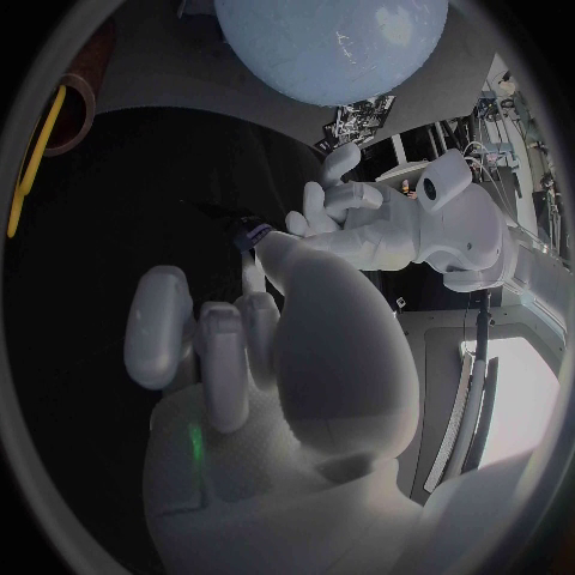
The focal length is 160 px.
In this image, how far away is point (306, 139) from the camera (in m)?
0.42

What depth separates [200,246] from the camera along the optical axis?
0.53m

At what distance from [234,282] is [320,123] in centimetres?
53.8

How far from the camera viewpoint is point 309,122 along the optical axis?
0.35 meters

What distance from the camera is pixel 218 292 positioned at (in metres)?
0.58

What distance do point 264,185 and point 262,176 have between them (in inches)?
1.50

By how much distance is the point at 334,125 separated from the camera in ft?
1.17

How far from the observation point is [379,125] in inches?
13.85

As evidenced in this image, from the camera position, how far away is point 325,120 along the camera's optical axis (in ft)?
1.13

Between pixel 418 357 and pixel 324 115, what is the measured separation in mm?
2332

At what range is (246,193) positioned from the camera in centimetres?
66.7

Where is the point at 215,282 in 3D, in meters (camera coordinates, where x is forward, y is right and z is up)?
(0.571, -0.255, 0.015)

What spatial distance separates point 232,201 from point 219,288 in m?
0.29

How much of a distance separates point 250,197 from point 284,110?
0.43 m

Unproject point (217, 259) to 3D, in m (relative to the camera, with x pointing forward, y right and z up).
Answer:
(0.579, -0.250, 0.084)

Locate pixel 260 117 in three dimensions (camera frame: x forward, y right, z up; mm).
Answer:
(288, -52, 309)

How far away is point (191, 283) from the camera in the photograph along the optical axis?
50.4 cm

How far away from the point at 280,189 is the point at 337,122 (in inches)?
20.39
